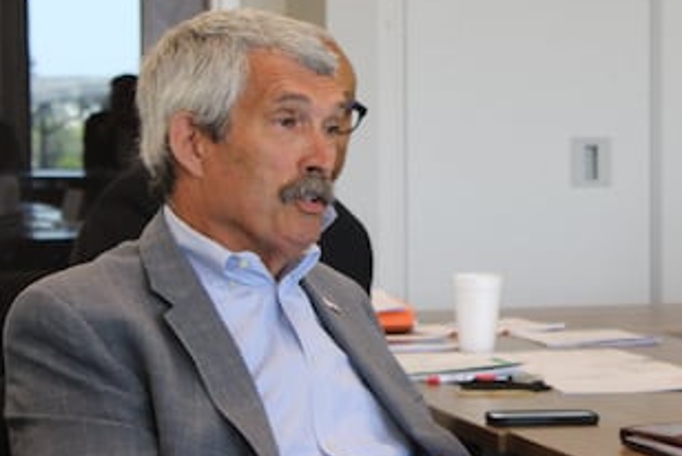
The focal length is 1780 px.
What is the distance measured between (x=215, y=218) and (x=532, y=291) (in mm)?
2935

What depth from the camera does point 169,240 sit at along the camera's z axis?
2.25m

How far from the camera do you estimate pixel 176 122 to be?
92.1 inches

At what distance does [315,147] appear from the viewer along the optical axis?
7.68 ft

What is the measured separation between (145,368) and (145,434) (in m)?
0.08

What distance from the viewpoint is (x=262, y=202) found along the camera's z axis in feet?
7.59

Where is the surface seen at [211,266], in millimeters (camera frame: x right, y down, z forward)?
(-166, 50, 2289)

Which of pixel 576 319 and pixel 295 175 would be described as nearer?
pixel 295 175

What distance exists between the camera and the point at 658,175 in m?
5.25

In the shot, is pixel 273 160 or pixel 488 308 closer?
pixel 273 160

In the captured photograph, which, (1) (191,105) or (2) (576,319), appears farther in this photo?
(2) (576,319)

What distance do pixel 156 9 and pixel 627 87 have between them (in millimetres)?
1398

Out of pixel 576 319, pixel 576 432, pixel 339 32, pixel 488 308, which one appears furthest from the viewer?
pixel 339 32

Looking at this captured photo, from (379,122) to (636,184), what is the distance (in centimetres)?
83

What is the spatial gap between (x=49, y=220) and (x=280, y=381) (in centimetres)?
301

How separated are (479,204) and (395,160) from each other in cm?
28

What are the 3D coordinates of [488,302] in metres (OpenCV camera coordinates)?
(0.27, 0.14, 3.24)

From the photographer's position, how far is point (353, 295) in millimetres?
2487

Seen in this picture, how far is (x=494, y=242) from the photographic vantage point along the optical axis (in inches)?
201

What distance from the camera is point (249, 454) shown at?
6.65 feet

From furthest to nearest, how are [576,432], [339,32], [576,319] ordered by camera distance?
[339,32], [576,319], [576,432]

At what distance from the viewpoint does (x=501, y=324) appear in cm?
378

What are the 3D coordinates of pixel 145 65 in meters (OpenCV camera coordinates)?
(-0.26, -0.22, 2.40)
